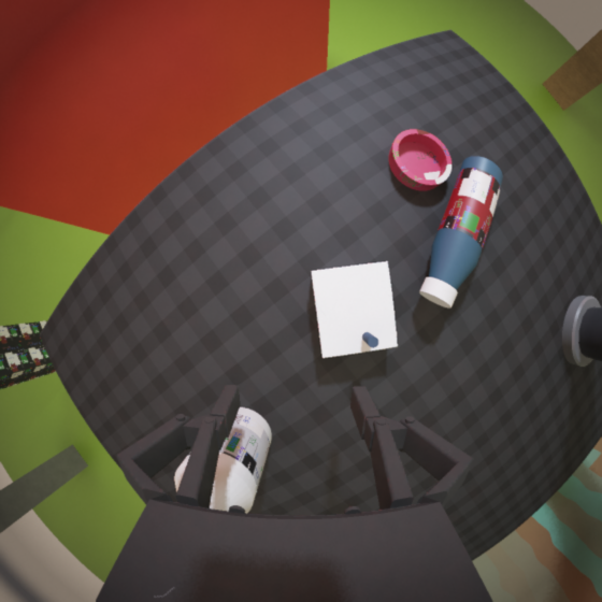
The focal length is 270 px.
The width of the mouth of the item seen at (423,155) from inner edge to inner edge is 5.0 centimetres.
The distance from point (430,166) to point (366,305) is 15.6 centimetres.
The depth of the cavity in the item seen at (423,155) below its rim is 1.6 centimetres.
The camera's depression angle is 87°.
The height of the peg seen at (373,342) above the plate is 2.4 centimetres.
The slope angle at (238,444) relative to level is 90°.
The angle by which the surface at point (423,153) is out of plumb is 89°.
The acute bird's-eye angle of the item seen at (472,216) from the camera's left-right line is 63°.
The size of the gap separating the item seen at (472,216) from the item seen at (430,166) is 0.9 centimetres.
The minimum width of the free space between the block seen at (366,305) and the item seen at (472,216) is 2.8 centimetres.
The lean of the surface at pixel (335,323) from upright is 90°.
